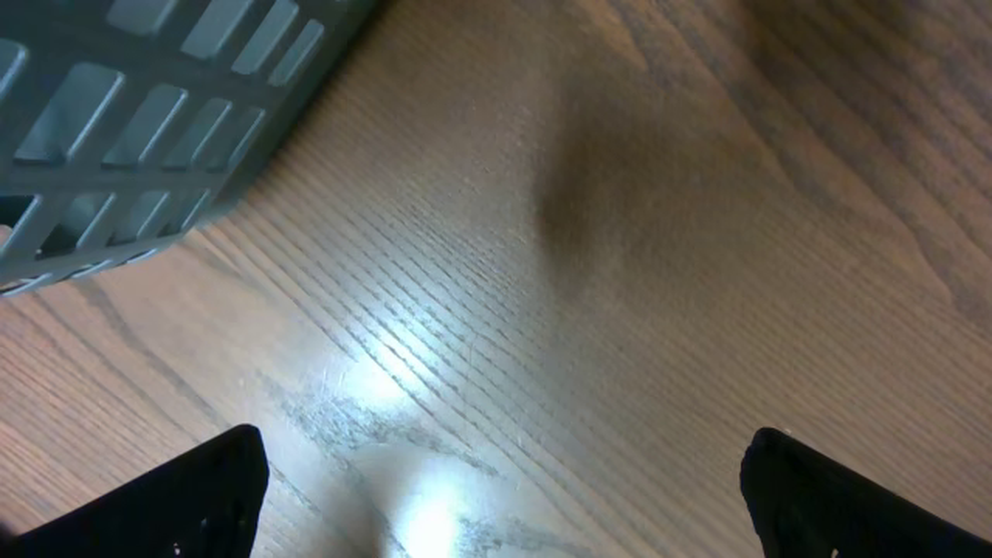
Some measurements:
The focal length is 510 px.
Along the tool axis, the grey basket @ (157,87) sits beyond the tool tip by 63 millimetres.
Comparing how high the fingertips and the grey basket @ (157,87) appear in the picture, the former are lower.
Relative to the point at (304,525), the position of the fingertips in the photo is higher.
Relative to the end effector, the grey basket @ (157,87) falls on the left.
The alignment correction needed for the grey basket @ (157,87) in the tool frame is 86 millimetres to the left and 61 millimetres up.
